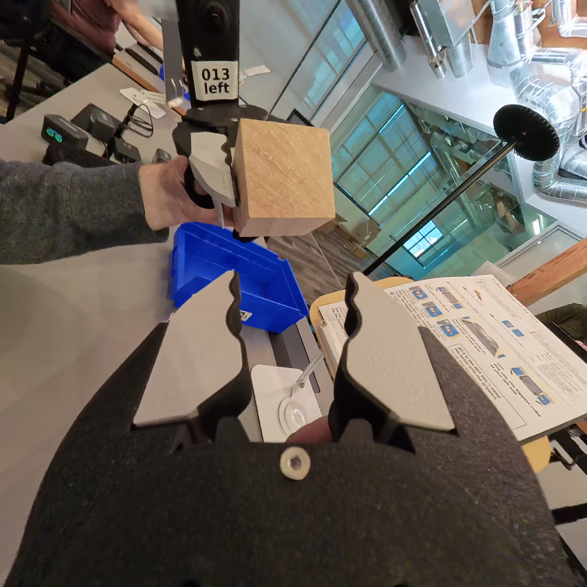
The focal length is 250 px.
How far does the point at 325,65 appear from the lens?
170.46 inches

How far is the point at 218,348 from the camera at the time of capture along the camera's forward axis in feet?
0.260

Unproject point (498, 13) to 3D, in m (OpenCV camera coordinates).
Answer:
(1.816, -2.476, 2.178)

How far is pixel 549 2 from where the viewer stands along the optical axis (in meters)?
2.056

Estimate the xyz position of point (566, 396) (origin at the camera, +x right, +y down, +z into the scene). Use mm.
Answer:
(403, 152, 363)

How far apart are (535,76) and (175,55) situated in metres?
3.194

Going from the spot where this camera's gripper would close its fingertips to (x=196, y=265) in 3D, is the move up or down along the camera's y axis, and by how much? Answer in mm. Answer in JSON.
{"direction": "up", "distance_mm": 56}

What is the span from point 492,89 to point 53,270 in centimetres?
417.1

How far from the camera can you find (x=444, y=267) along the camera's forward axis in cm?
492.3

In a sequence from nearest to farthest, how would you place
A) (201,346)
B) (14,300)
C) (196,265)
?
(201,346), (14,300), (196,265)

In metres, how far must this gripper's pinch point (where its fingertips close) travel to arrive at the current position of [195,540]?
0.116

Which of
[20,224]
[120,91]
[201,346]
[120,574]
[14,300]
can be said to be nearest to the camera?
[120,574]

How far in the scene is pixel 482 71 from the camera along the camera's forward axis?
2.903 m

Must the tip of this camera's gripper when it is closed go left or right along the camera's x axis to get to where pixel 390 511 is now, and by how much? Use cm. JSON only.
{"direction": "right", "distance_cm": 1.6}

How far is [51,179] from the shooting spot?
0.253m

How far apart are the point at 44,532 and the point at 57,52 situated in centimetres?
239.8

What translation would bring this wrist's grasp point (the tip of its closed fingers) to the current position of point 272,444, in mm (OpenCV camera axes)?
(-5, 42, -91)

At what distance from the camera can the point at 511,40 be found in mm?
2249

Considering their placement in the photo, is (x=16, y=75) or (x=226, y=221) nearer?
(x=226, y=221)

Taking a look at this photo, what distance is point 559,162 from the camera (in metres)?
2.550

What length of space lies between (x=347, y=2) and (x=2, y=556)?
19.242 ft

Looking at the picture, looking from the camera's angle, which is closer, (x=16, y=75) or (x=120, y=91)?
(x=120, y=91)

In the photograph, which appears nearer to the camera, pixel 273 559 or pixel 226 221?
pixel 273 559

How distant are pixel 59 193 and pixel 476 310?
637mm

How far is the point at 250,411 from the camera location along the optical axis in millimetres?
430

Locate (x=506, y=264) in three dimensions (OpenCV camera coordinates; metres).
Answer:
(2.914, -0.395, 3.370)

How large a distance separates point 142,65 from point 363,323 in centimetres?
230.3
